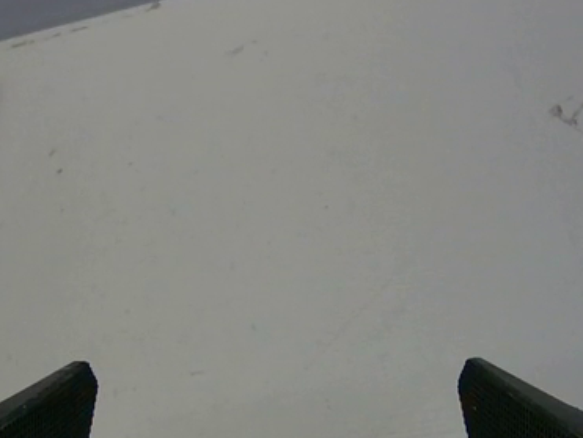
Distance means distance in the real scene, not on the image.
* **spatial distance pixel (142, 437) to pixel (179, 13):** 0.435 meters
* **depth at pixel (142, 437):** 0.416 meters
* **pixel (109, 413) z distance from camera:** 0.430 meters
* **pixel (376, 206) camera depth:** 0.481 meters
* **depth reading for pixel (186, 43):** 0.631 meters
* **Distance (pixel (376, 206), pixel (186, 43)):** 0.280 meters
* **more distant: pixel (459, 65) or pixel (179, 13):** pixel (179, 13)
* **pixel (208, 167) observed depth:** 0.538 meters
